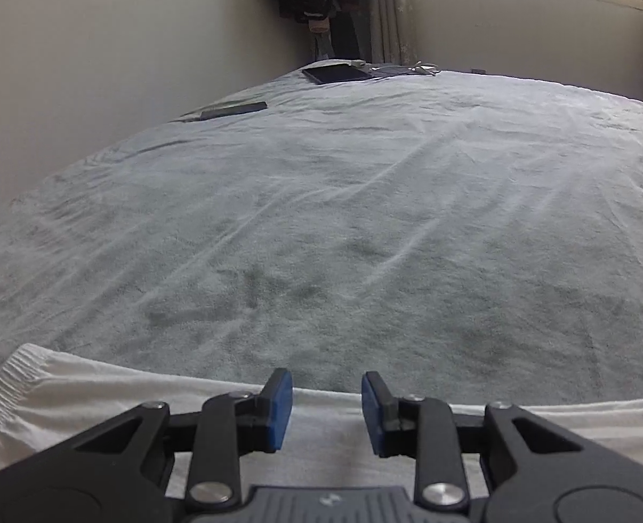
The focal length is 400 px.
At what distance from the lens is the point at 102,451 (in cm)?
6.9

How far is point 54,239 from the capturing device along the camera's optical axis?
0.41 meters

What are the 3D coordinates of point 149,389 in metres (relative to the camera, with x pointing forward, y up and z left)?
(0.183, -0.065, 0.089)

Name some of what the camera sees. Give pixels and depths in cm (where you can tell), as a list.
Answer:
- flat dark slab (232, 109)
- dark tablet (336, 73): 118.9 cm

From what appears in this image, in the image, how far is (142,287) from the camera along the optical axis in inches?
11.44

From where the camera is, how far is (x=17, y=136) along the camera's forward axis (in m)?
1.01

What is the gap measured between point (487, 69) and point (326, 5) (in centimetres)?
94.6

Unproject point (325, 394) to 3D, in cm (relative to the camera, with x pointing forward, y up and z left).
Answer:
(17.6, -6.1, -0.2)

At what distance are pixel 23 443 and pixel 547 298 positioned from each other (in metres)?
0.32

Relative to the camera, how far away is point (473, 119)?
1.975 feet

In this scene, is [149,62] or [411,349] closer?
[411,349]

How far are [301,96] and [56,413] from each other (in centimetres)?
91.2

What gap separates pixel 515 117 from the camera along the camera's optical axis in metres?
0.61

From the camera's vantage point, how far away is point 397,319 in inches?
8.90

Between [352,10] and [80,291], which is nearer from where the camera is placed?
[80,291]

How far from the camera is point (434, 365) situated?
194 mm

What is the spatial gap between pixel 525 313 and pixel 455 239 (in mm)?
91

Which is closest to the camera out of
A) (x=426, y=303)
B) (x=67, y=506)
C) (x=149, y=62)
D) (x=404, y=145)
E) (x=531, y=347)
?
(x=67, y=506)
